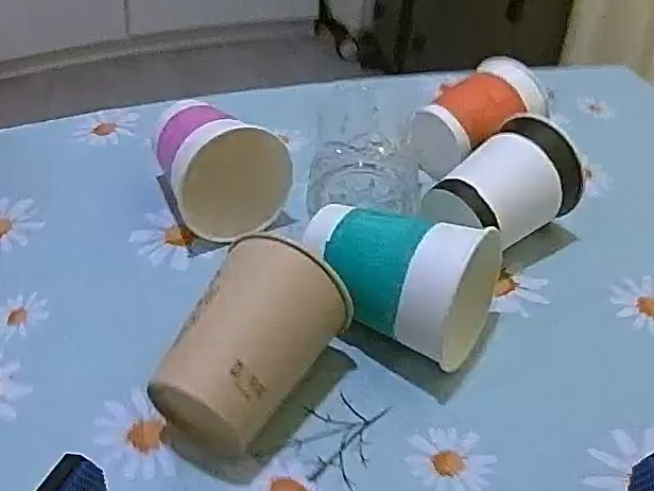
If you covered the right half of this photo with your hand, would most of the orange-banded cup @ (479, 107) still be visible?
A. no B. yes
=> A.
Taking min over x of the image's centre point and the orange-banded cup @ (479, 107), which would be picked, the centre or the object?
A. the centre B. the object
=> A.
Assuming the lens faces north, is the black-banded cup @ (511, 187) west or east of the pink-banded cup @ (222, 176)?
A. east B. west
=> A.
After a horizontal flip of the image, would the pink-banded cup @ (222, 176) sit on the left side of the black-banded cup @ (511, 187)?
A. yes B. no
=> B.
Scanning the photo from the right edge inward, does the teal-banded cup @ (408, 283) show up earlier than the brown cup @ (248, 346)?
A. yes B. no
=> A.
